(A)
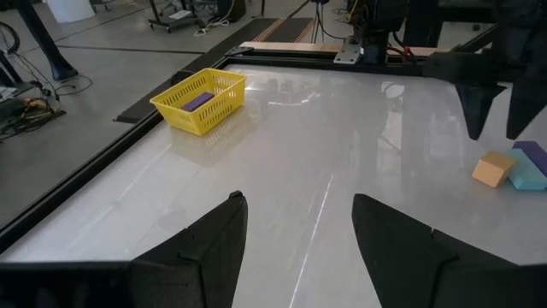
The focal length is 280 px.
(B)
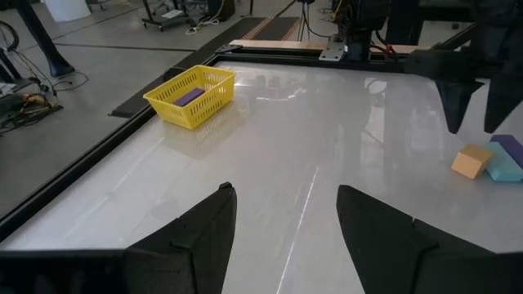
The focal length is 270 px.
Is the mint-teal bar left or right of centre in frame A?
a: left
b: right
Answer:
b
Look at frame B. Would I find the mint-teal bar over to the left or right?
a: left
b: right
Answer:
b
